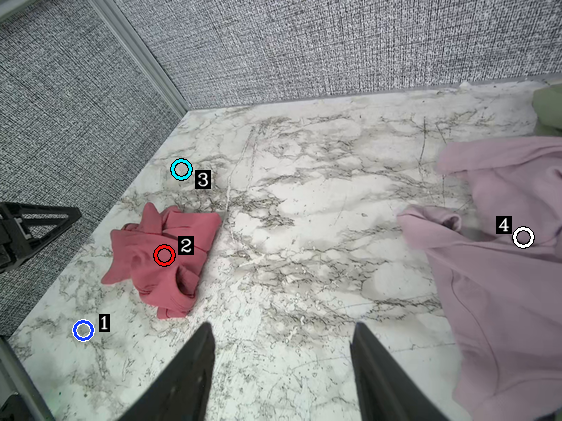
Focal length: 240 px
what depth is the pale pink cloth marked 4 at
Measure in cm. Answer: 22.4
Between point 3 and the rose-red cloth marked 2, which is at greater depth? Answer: point 3
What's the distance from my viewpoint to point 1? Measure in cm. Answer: 45.6
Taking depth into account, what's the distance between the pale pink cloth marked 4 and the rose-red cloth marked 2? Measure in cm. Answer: 46.3
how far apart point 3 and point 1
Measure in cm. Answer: 37.1
